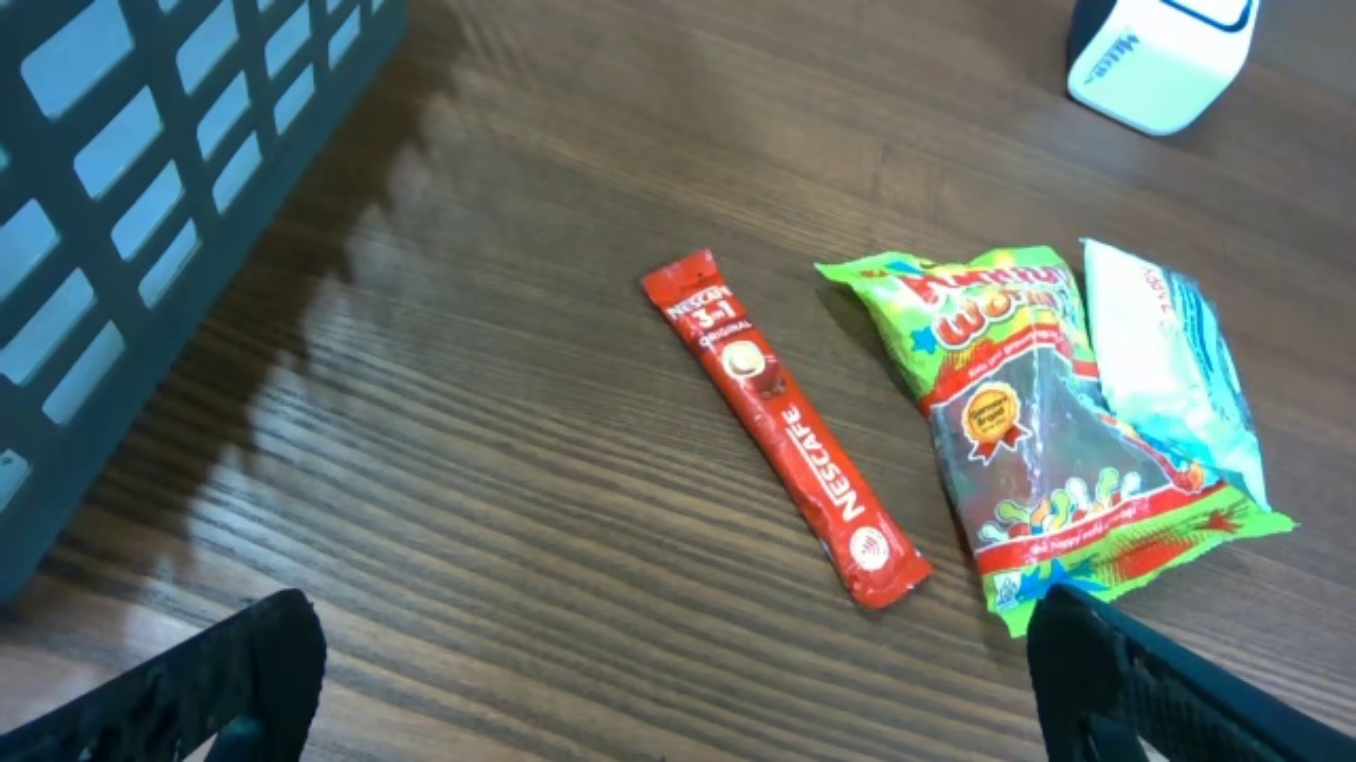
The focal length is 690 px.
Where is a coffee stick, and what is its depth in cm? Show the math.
Location: (787, 432)
Edge pixels: (668, 265), (901, 596)
Size in the image = √((901 − 668)² + (596 − 265)²) = 405 px
Physical size ≈ 15.8 cm
Depth = focal length × physical size ÷ size in the image = 690 × 15.8 ÷ 405 = 26.9 cm
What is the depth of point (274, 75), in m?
0.20
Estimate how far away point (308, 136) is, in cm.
24.9
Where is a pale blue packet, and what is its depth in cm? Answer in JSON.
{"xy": [1170, 363], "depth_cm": 30.1}
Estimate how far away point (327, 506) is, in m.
0.22
